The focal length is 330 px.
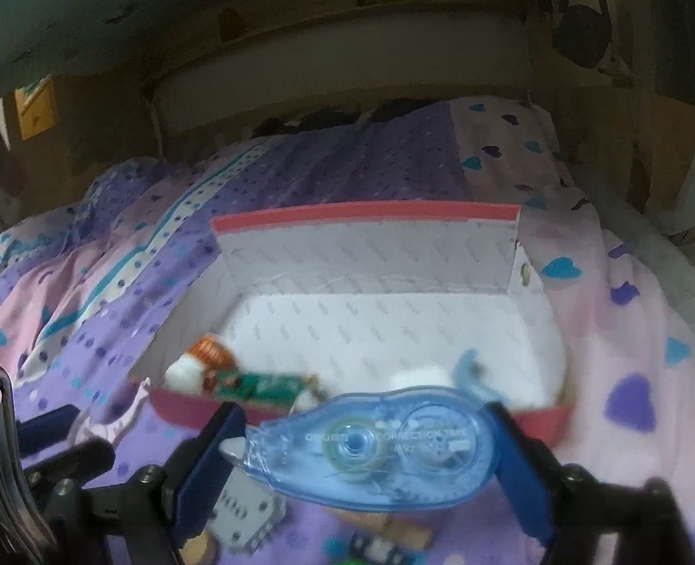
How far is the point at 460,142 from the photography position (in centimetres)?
63.7

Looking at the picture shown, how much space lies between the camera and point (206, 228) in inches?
19.50

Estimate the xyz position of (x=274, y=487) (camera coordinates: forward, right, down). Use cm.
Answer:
(8.1, -2.2, 5.8)

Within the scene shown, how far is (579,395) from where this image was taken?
167 millimetres

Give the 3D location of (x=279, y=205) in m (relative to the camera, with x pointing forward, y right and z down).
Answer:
(0.519, -0.108, -0.124)

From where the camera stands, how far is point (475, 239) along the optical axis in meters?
0.257

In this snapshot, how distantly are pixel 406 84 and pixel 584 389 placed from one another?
136.3cm

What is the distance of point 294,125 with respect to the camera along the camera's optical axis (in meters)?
1.309

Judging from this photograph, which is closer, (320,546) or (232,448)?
(232,448)

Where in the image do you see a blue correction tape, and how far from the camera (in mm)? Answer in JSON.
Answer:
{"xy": [369, 446], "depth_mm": 86}

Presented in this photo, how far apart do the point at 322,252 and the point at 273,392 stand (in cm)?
14.6

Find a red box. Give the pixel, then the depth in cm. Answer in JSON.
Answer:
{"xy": [364, 218], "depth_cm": 26.9}

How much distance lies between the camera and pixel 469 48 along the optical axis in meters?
1.021

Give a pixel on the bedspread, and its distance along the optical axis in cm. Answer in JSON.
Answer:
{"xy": [633, 363], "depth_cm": 16.2}

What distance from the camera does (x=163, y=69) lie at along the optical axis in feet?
4.220

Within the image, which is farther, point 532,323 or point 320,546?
point 532,323

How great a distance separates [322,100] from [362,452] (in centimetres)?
151.4

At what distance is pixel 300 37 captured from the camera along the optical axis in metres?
1.155

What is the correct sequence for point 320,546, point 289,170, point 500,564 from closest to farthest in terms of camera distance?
point 500,564 < point 320,546 < point 289,170

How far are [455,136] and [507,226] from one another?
1.674ft
